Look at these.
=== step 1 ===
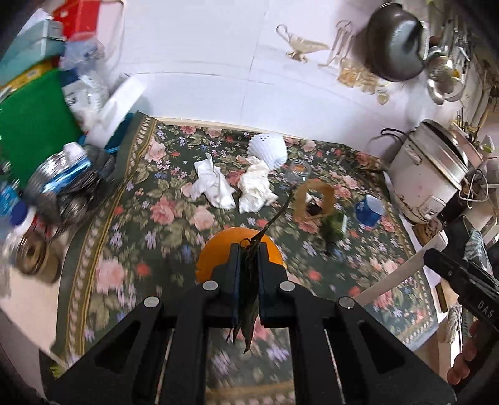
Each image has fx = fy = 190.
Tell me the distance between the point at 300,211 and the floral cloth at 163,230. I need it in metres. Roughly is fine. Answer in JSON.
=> {"answer_m": 0.24}
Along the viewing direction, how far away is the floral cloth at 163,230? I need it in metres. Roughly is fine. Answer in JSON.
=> {"answer_m": 0.27}
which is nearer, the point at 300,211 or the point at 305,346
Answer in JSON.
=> {"answer": "point at 305,346"}
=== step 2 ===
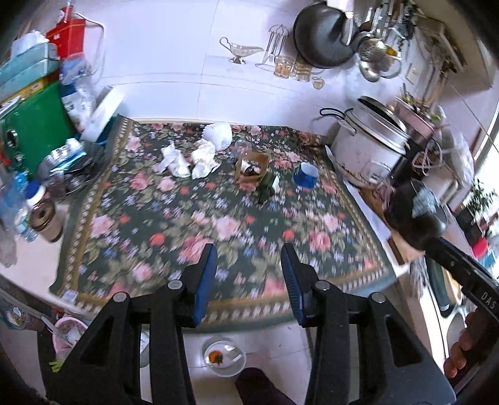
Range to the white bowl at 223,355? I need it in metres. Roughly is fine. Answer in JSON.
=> {"answer_m": 0.70}
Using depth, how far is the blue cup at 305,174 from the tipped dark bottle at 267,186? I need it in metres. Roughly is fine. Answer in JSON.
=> {"answer_m": 0.13}
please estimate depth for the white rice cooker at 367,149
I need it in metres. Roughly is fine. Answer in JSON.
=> {"answer_m": 0.48}
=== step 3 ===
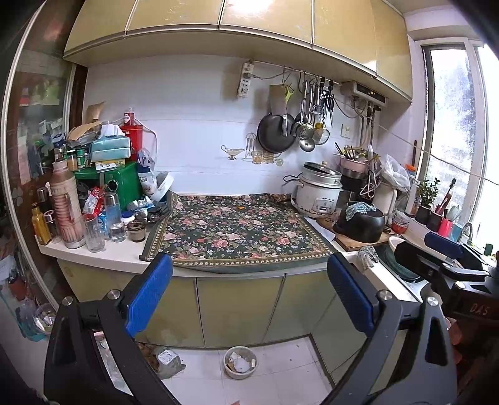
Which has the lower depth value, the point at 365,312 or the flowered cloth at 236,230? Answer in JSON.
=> {"answer": "point at 365,312"}
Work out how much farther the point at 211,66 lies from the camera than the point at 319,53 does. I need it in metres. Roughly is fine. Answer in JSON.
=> {"answer_m": 0.19}
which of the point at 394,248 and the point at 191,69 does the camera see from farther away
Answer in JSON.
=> {"answer": "point at 191,69"}
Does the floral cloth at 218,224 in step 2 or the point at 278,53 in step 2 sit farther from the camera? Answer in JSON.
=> {"answer": "point at 278,53 in step 2"}
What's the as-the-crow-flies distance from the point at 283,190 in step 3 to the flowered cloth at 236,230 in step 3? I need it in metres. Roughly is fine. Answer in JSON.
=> {"answer_m": 0.47}
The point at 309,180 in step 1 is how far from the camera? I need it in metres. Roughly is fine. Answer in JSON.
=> {"answer_m": 0.36}
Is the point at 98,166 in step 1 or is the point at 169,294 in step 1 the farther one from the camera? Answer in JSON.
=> {"answer": "point at 98,166 in step 1"}
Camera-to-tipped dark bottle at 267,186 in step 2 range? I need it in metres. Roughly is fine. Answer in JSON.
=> {"answer_m": 0.42}
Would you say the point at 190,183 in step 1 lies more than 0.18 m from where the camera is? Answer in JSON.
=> {"answer": true}
